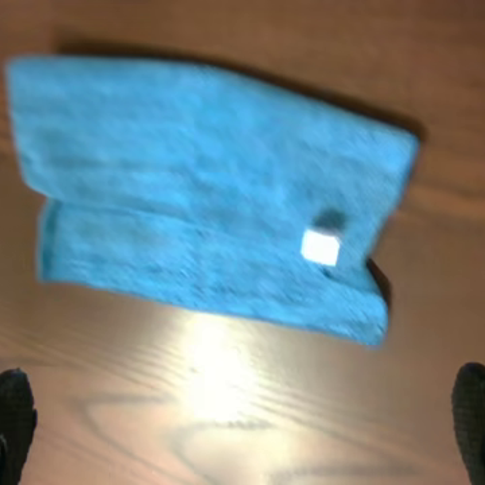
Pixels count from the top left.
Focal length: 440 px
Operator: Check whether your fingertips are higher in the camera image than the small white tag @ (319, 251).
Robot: no
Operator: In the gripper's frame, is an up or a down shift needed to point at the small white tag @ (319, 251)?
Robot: down
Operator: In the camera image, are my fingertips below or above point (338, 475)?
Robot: above
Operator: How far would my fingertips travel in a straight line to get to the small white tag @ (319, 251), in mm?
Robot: around 207 mm
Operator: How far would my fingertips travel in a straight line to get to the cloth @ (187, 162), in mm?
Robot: around 248 mm
